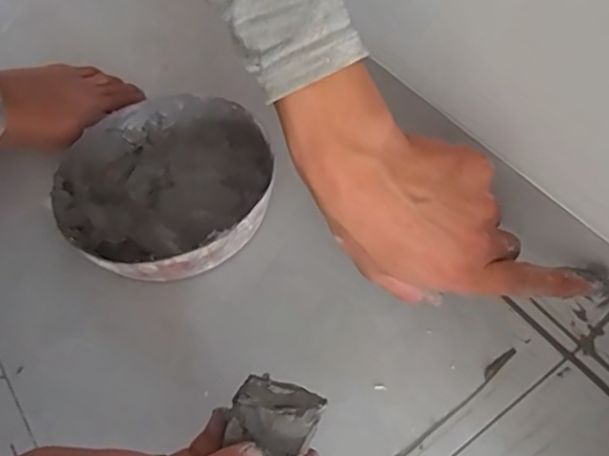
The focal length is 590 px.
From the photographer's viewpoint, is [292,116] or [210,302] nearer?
[292,116]

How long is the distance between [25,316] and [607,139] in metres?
0.433

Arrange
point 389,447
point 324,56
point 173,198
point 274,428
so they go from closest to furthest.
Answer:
point 324,56
point 274,428
point 389,447
point 173,198

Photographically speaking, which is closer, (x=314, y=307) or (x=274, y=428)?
(x=274, y=428)

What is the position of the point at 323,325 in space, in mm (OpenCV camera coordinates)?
(13, 70, 427)

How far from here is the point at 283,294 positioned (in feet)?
1.446

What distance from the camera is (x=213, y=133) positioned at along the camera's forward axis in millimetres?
525

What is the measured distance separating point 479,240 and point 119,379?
0.259 m

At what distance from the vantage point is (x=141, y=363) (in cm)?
41.4

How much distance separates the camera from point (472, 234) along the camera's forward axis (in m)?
0.328

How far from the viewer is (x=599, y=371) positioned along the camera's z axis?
0.398 metres

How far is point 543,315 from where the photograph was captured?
423mm

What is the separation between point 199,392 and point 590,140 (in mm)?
316

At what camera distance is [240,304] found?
435mm

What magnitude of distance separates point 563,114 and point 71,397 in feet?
1.279

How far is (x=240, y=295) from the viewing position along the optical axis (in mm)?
439

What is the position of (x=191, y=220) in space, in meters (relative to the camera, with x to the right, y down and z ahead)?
(-0.093, -0.006, 0.479)

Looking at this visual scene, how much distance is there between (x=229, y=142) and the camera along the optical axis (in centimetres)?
52.1

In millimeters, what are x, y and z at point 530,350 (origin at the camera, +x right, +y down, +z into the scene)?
(155, 84, 408)

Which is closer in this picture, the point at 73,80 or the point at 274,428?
the point at 274,428

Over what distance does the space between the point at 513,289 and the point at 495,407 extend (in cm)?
9.2

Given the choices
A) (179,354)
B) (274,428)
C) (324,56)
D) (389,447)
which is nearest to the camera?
(324,56)

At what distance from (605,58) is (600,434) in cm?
23.7
